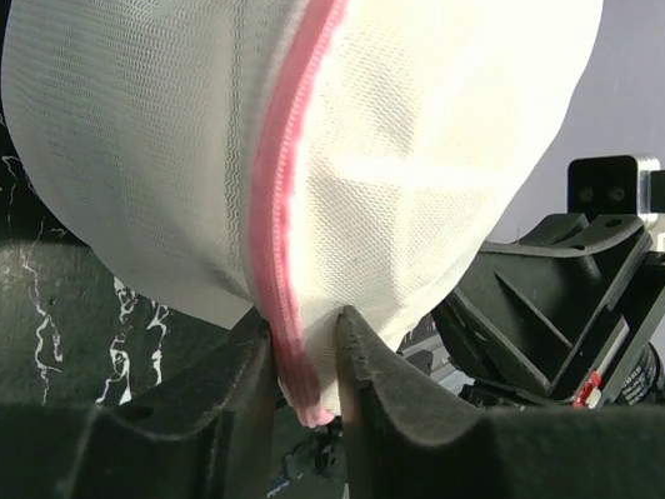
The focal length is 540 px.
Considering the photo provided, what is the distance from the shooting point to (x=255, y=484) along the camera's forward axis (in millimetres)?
113

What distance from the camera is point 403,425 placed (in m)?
0.067

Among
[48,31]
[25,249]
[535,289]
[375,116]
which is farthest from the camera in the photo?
[535,289]

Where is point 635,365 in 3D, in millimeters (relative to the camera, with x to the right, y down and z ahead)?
(141, 54, 254)

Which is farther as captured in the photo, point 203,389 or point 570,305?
point 570,305

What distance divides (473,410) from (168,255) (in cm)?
9.1

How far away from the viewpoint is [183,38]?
114mm

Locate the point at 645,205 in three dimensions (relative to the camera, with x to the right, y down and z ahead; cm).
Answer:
(16.5, -2.3, 28.9)

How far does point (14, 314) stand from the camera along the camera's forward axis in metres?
0.206

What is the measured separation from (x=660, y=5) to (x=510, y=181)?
1.994 feet

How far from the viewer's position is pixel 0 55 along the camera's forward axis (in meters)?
0.184

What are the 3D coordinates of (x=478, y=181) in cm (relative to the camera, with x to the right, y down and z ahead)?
(3.8, -1.8, 14.2)

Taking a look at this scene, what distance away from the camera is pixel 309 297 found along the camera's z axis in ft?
0.398

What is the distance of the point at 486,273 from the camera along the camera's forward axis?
22.5 cm

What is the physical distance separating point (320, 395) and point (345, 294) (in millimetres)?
27

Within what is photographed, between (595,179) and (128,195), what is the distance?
0.860 feet

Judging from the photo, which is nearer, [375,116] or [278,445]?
[375,116]

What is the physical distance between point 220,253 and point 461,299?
119 mm

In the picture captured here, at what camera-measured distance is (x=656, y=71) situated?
0.612 metres

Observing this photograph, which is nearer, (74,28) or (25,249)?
(74,28)

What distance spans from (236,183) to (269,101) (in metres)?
0.020

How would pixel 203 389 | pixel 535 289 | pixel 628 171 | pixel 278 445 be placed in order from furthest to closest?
1. pixel 278 445
2. pixel 628 171
3. pixel 535 289
4. pixel 203 389

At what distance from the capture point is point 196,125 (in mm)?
117
